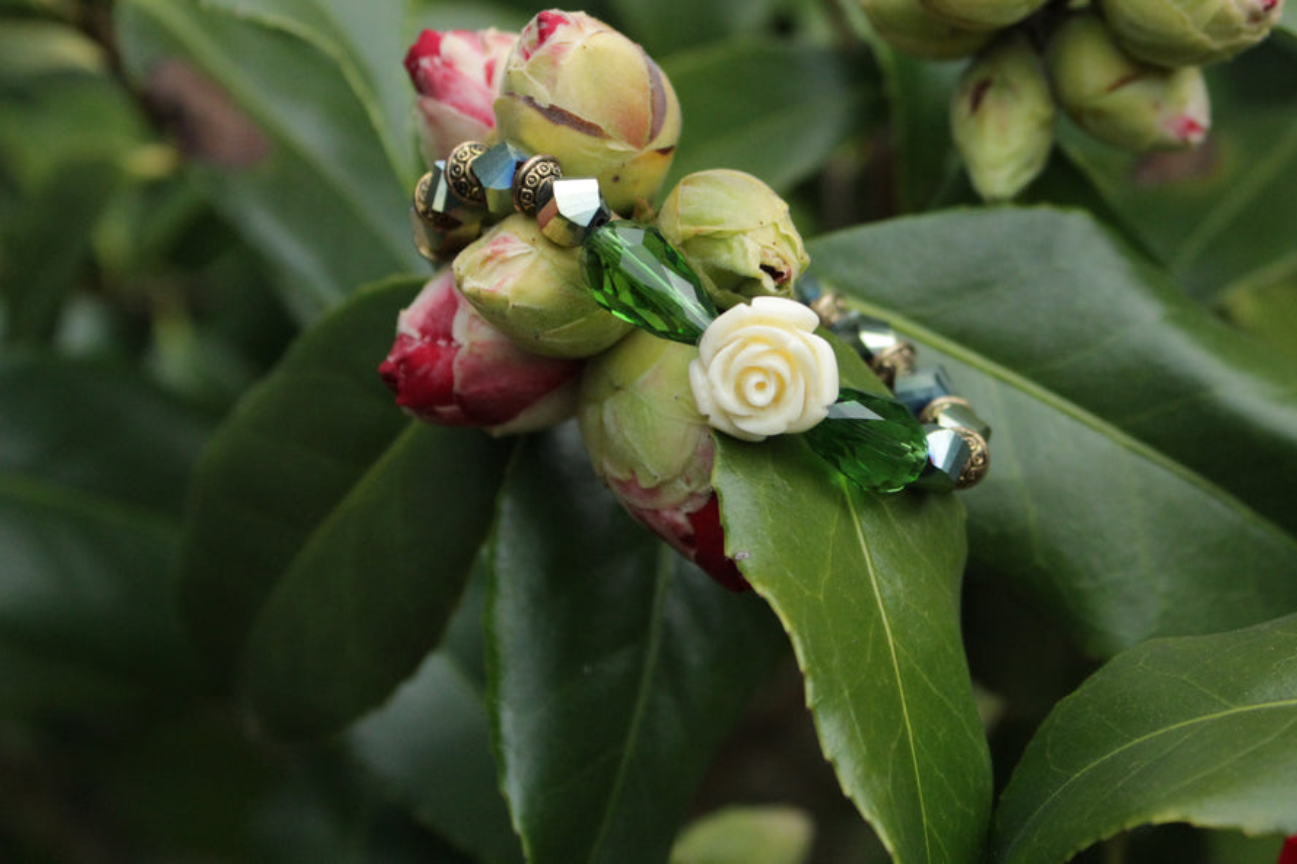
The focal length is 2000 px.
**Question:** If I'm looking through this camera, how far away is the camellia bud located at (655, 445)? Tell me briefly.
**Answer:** Approximately 0.205 m.

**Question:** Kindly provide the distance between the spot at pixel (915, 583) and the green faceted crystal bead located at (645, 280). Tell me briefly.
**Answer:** Somewhere around 0.043 m.

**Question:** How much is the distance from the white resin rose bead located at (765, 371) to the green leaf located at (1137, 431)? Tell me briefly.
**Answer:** Around 0.061 m.

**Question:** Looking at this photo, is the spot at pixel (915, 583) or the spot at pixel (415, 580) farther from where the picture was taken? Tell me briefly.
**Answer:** The spot at pixel (415, 580) is farther.

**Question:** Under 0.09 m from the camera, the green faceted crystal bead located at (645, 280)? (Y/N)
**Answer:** N

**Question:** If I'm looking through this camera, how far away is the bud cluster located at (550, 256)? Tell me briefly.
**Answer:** I'd estimate 0.204 m.

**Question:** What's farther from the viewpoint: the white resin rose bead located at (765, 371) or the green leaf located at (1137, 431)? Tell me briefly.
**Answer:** The green leaf, by depth.

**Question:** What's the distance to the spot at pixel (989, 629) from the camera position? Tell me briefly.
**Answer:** The depth is 0.317 m.

